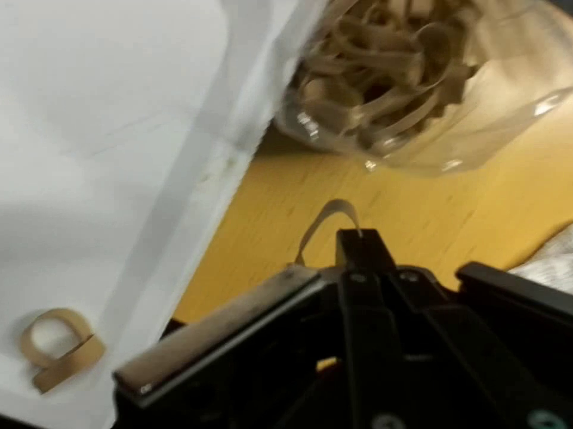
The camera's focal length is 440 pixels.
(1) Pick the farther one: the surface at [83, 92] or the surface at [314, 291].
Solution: The surface at [83, 92]
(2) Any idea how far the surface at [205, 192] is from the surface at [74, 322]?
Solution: 12.9 cm
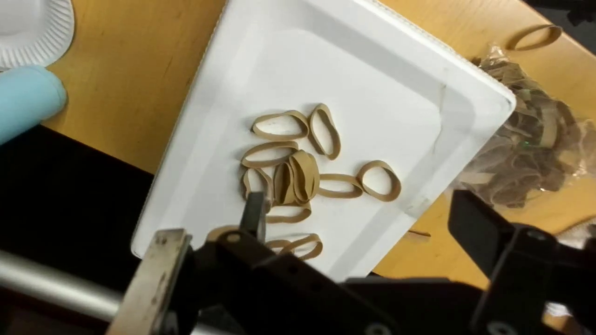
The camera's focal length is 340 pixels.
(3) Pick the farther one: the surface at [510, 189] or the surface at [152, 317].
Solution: The surface at [510, 189]
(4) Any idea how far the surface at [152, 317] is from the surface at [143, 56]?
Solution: 43.4 cm
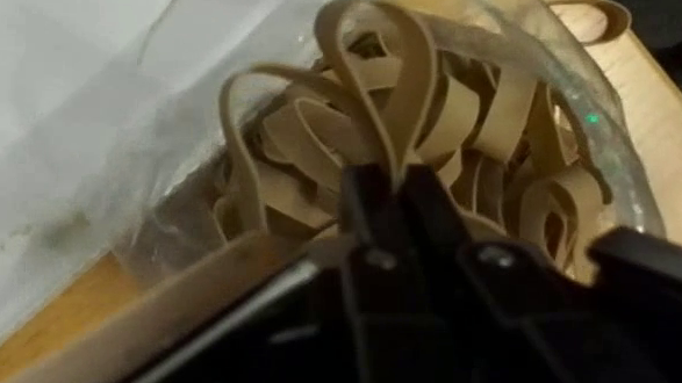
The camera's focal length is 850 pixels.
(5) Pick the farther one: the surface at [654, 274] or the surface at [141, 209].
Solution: The surface at [141, 209]
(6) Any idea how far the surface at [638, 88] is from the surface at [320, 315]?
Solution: 38.3 cm
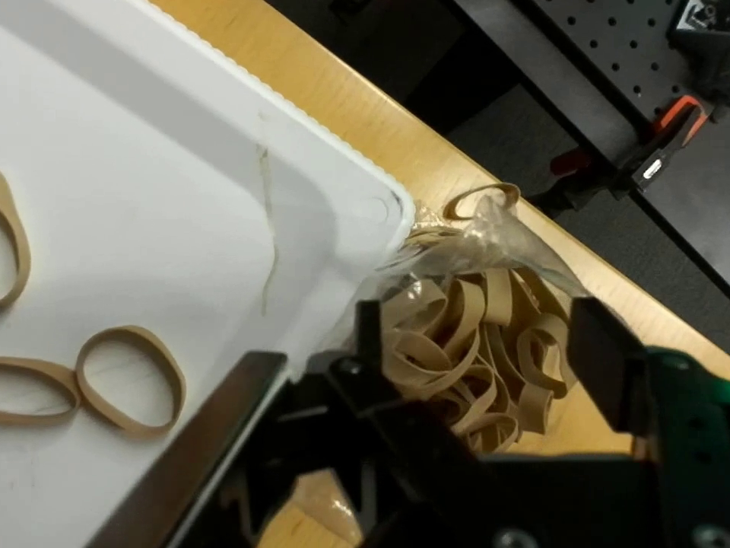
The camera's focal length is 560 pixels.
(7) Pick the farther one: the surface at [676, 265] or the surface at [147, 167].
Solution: The surface at [676, 265]
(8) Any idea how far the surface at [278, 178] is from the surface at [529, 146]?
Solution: 107.5 cm
